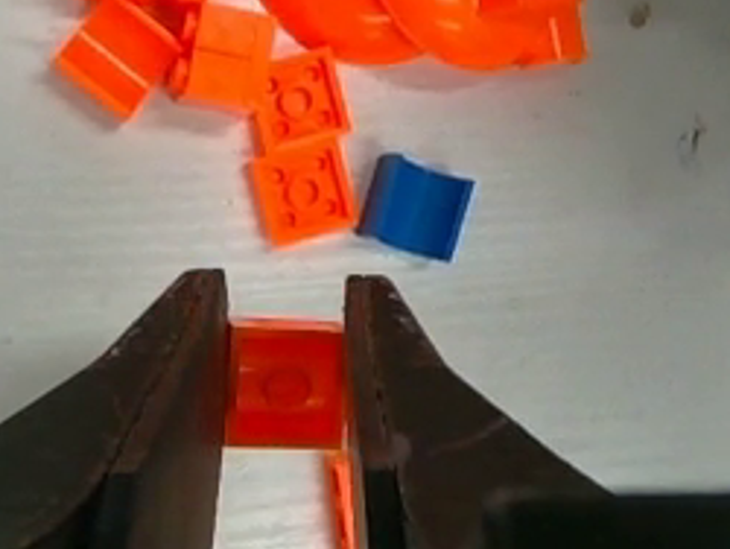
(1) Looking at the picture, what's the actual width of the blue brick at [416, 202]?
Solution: 1.8 cm
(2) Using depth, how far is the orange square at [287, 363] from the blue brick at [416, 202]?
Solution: 7.2 cm
